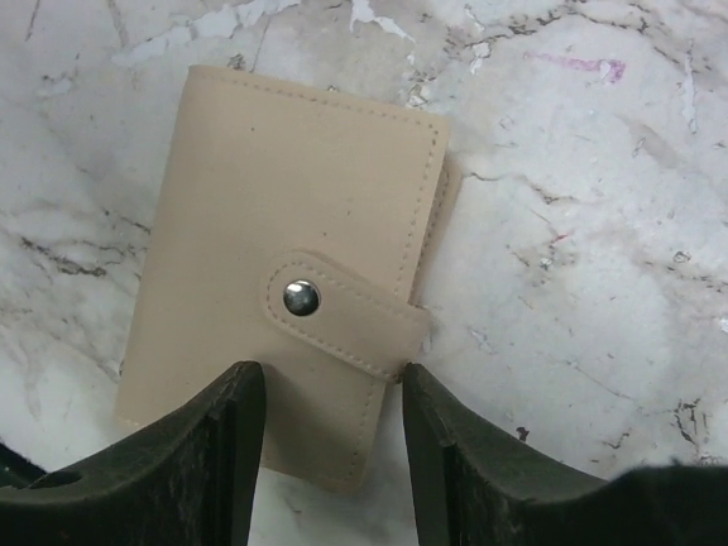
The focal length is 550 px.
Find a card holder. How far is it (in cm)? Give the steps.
Location: (312, 182)
Opposite edges: (148, 249), (425, 311)
Size in pixels = √((425 − 148)² + (311 − 249)²) = 284 px
Actual size ≈ 8.0 cm
Distance from the camera = focal length × actual size ÷ size in pixels = 550 × 8.0 ÷ 284 = 15.5 cm
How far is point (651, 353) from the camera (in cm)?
15.3
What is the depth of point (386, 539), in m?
0.171
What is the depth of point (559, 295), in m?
0.155
